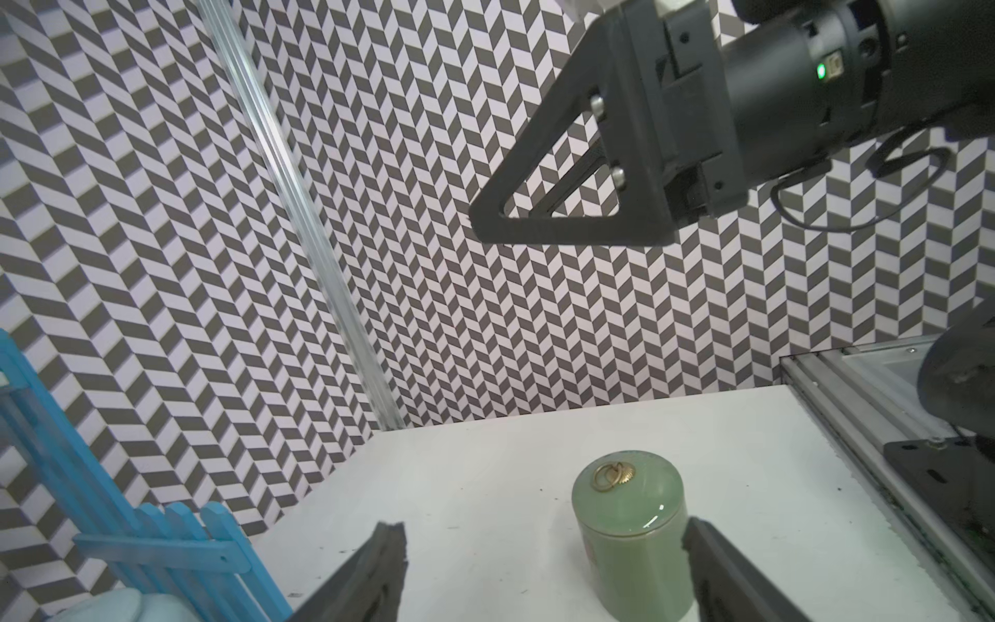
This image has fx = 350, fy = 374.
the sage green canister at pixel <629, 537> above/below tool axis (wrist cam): down: 12.1 cm
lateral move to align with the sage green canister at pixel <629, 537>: right: 6.4 cm
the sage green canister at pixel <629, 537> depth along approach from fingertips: 8.2 cm
